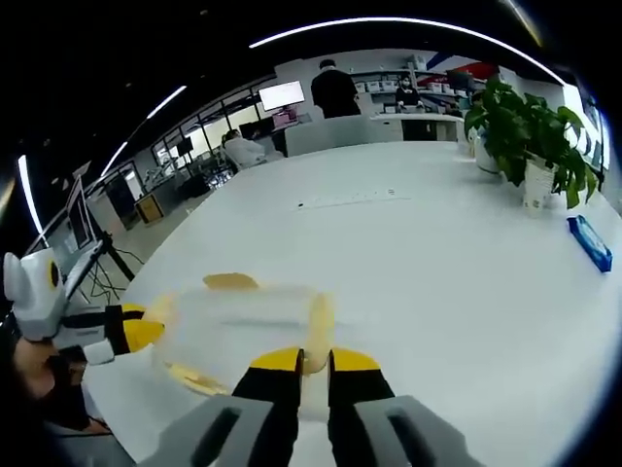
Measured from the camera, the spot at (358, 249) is 30.4 cm away.
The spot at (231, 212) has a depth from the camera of 56.4 cm.
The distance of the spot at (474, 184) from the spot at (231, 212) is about 67.9 cm.
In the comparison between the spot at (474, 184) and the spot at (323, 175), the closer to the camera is the spot at (474, 184).
